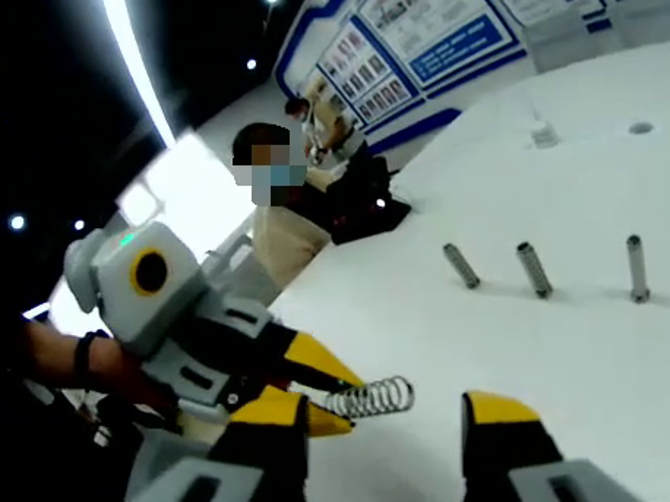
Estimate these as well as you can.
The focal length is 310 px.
Quick one: depth of the point at (x=486, y=63)? -> Its depth is about 184 centimeters.
Is the point at (x=467, y=34) further away from the camera than the point at (x=515, y=22)? -> yes
Compute the depth of the point at (x=161, y=75) in camera coordinates. -> Looks like 273 centimeters.
